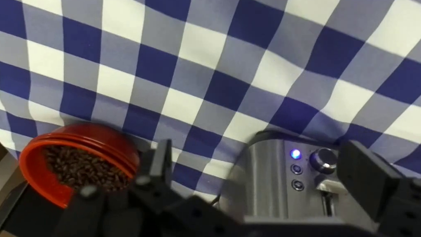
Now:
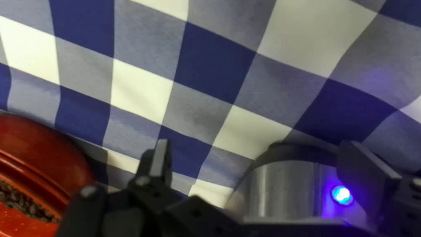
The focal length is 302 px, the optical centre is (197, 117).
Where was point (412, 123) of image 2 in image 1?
[326, 117]
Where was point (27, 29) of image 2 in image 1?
[118, 72]
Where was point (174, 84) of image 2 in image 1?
[203, 101]
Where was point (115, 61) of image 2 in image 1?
[169, 89]
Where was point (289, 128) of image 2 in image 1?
[267, 123]
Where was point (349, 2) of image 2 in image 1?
[292, 63]
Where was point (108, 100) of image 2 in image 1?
[160, 111]
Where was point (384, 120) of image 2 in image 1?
[313, 117]
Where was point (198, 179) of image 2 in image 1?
[212, 158]
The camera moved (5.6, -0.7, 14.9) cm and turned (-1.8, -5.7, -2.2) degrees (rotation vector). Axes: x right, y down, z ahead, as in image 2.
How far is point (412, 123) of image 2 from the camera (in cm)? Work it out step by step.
In image 1: (326, 117)
Lens distortion: small
Without the rotation = (326, 117) rotated by (1.8, 5.7, 2.2) degrees = (363, 113)
Parallax in x = 363 - 412 = -49 px
Pixels from centre = 363 - 197 = 166 px
Depth = (focal length * move right - pixels from centre * move ahead) / parallax = (302 * 5.6 - 166 * 14.9) / (-49) = (1691.2 - 2473.4) / (-49) = -782.2 / (-49) = 16.0 cm
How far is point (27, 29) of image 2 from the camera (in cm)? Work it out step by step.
In image 1: (118, 72)
Lens distortion: small
Without the rotation = (118, 72) rotated by (1.8, 5.7, 2.2) degrees = (151, 61)
Parallax in x = 151 - 27 = 124 px
Pixels from centre = 151 - 197 = -46 px
Depth = (focal length * move right - pixels from centre * move ahead) / parallax = (302 * 5.6 - (-46) * 14.9) / 124 = (1691.2 - (-685.4)) / 124 = 2376.6 / 124 = 19.2 cm
